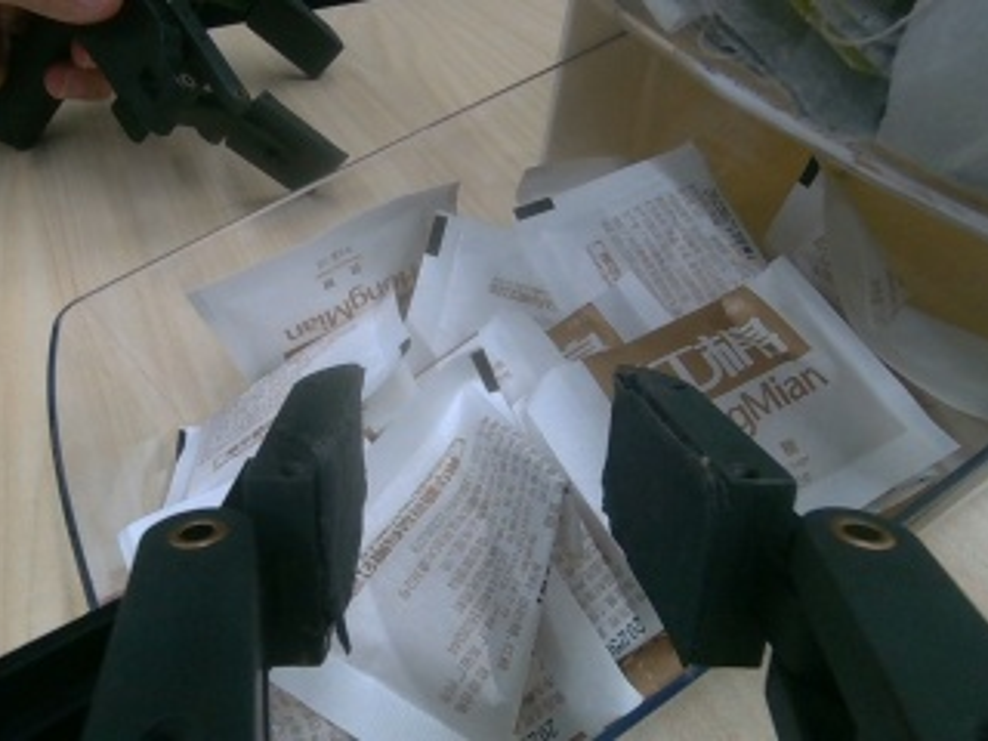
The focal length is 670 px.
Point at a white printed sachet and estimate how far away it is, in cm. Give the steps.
Position in the image: (282, 301)
Opposite edges: (219, 336), (427, 242)
Span in pixels = √((427 - 219)² + (336 - 242)²) = 228 px
Actual span ≈ 5.5 cm
Depth = focal length · actual span / span in pixels = 670 · 5.5 / 228 = 16.2 cm
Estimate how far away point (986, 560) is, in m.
0.17
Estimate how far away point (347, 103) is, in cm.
30.4
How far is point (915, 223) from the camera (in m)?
0.13
